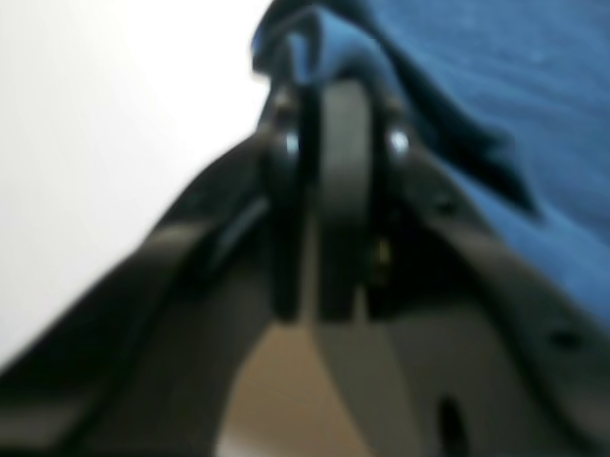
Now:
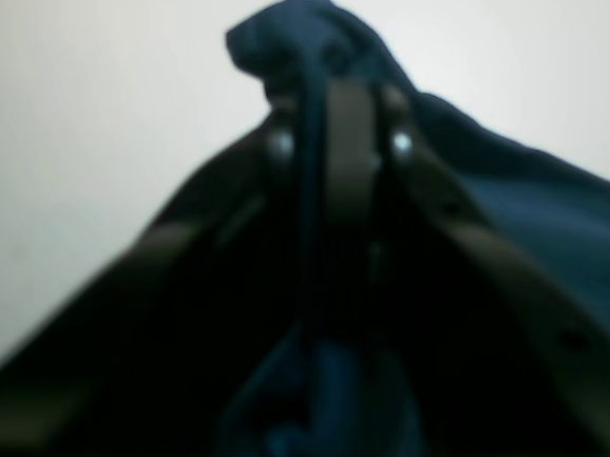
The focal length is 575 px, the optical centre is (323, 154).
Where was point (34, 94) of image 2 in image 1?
[151, 82]
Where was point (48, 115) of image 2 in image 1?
[162, 99]
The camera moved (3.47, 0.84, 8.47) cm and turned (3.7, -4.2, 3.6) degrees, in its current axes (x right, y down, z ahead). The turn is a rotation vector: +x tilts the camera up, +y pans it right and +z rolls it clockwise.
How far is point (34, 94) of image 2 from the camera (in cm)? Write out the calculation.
Same point in image 1: (151, 82)
Lens distortion: small
Corrected for the turn = (151, 82) rotated by (-3.7, 4.2, -3.6) degrees = (194, 130)
Parallax in x = 194 - 34 = 160 px
Pixels from centre = 194 - 323 = -129 px
Depth = (focal length * move right - pixels from centre * move ahead) / parallax = (575 * 3.47 - (-129) * 8.47) / 160 = (1995.25 - (-1092.63)) / 160 = 3087.88 / 160 = 19.3 cm
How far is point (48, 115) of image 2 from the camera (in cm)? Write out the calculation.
Same point in image 1: (162, 99)
Lens distortion: small
Corrected for the turn = (162, 99) rotated by (-3.7, 4.2, -3.6) degrees = (205, 146)
Parallax in x = 205 - 48 = 157 px
Pixels from centre = 205 - 323 = -118 px
Depth = (focal length * move right - pixels from centre * move ahead) / parallax = (575 * 3.47 - (-118) * 8.47) / 157 = (1995.25 - (-999.46)) / 157 = 2994.71 / 157 = 19.1 cm
